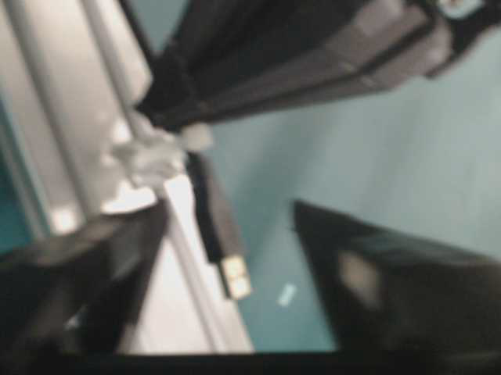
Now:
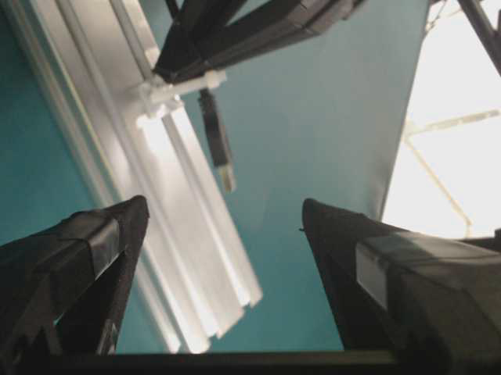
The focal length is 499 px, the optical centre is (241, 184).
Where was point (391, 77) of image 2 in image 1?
out of view
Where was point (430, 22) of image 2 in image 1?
out of view
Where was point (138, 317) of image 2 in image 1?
out of view
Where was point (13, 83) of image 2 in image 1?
out of view
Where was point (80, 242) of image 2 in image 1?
on the gripper
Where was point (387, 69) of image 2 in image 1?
out of view
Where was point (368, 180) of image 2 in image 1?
out of view
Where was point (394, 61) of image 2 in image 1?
out of view
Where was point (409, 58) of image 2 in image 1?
out of view
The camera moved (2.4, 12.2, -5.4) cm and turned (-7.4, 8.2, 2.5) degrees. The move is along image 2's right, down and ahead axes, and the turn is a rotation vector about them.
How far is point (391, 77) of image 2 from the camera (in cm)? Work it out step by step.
Same point in image 1: out of view, so can't triangulate
Depth by eye ≈ 50.6 cm
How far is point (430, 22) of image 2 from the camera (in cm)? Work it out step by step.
Same point in image 1: out of view, so can't triangulate
Depth by eye ≈ 59.1 cm
